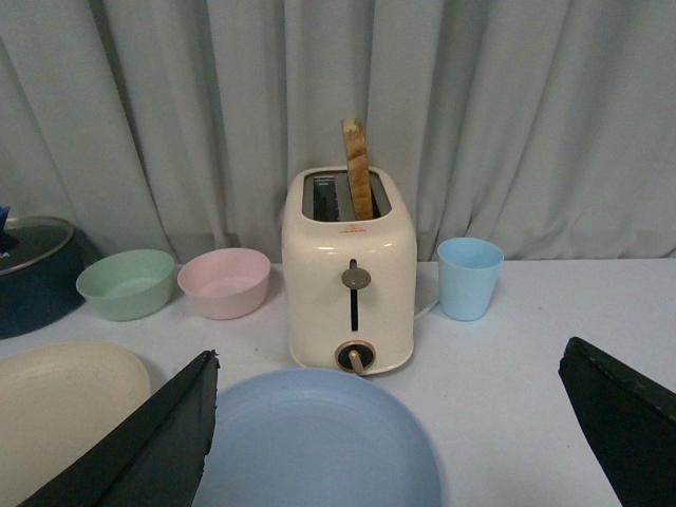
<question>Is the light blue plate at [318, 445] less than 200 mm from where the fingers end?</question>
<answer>No.</answer>
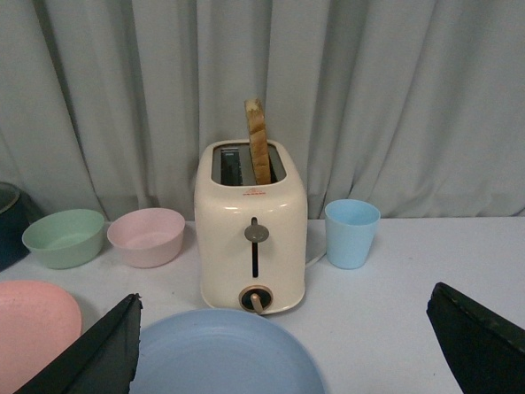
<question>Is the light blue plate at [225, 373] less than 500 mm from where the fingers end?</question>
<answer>Yes.</answer>
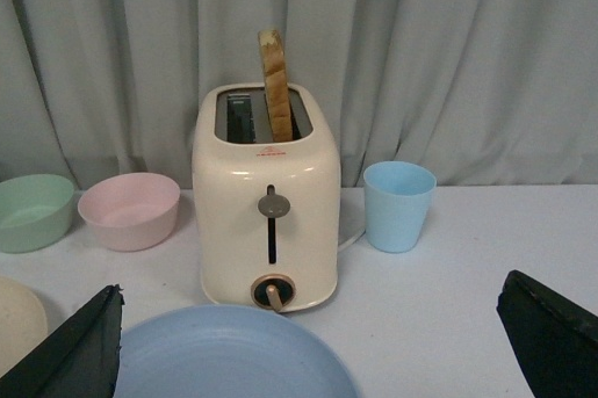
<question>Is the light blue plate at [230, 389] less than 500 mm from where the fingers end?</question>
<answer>Yes.</answer>
